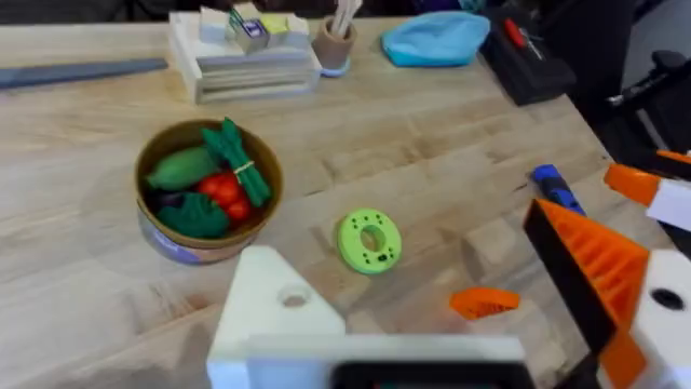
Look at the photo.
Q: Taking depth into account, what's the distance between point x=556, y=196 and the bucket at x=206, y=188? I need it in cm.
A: ~59 cm
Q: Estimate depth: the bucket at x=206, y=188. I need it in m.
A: ~0.42 m
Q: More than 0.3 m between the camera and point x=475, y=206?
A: yes
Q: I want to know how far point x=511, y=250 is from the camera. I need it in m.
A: ~0.64 m
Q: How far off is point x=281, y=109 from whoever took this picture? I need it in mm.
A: ~577 mm
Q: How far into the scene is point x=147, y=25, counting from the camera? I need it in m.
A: ~0.55 m
